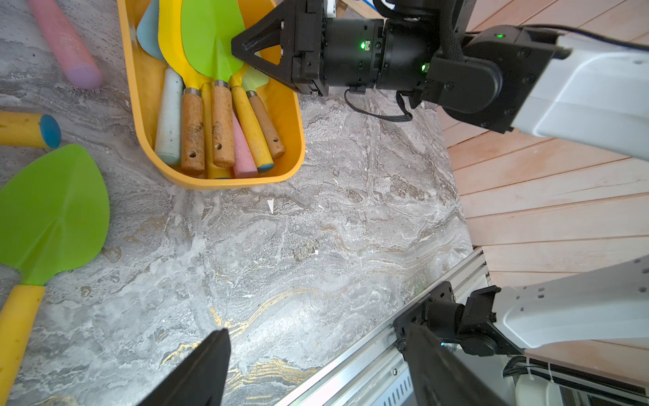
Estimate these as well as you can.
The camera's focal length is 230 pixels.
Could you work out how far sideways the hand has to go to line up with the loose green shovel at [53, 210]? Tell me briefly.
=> 226 mm left, roughly.
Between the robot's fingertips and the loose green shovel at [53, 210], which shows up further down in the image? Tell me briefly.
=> The robot's fingertips are further down in the image.
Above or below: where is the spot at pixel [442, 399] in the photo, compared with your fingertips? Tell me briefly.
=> In the photo, the spot at pixel [442, 399] is below the fingertips.
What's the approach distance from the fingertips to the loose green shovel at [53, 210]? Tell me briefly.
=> I'd say 109 mm.
